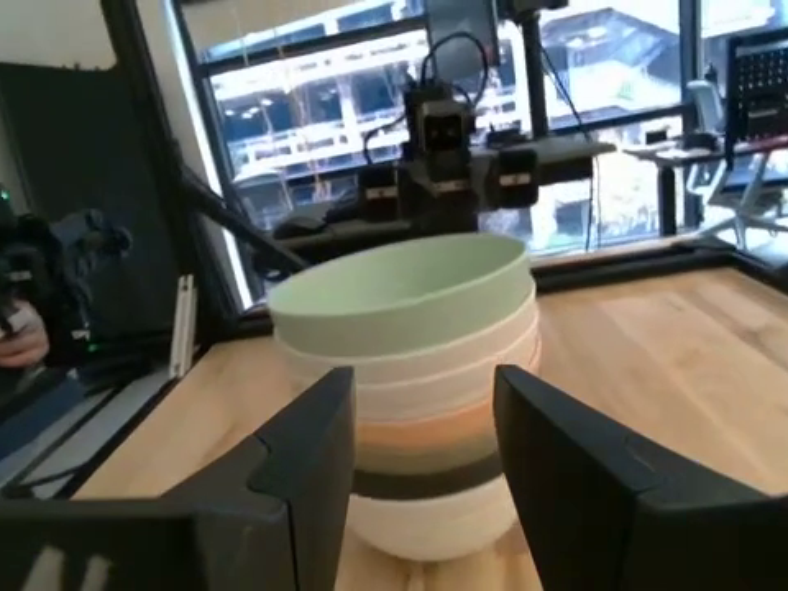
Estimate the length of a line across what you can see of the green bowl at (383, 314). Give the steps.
Actual span: about 13.1 cm
Edge pixels: (274, 326), (527, 269)
Span in pixels = sqrt((527 - 274)^2 + (326 - 269)^2) = 259 px
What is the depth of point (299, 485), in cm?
6.2
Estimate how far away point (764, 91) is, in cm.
208.7
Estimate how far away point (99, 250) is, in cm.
93.7
